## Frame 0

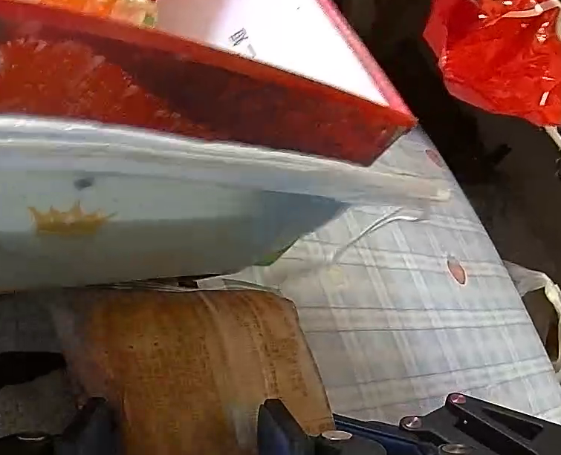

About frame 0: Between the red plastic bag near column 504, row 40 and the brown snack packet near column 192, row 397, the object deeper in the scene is the red plastic bag.
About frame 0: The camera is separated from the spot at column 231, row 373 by 15.7 centimetres.
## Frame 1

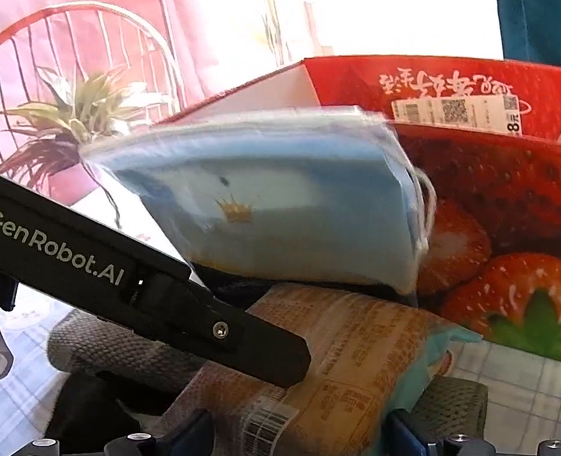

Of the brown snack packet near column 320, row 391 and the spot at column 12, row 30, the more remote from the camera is the spot at column 12, row 30.
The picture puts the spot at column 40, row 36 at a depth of 52.7 centimetres.
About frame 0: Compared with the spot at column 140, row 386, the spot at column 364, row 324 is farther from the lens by 20.2 centimetres.
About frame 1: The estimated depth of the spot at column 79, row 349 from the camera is 25.0 centimetres.
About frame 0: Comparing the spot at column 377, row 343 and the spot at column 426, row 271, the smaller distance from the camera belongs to the spot at column 377, row 343.
